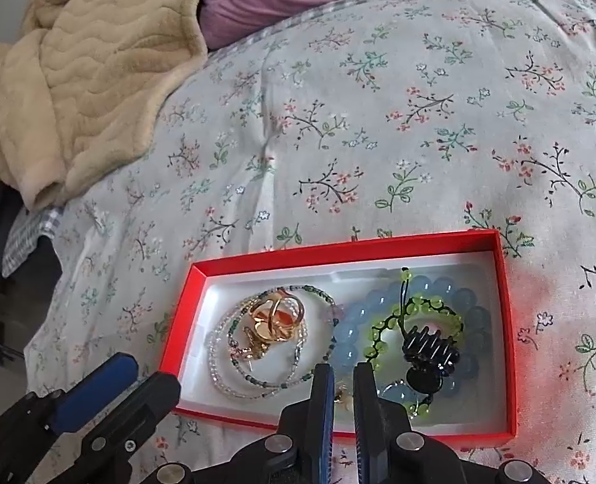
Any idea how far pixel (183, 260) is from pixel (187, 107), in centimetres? Best guess: 24cm.
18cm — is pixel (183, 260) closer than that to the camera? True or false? false
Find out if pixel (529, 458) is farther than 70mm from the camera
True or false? true
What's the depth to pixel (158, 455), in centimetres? Close to 21cm.
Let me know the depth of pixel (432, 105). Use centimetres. Approximately 27cm.
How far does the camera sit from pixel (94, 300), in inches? The depth is 16in.
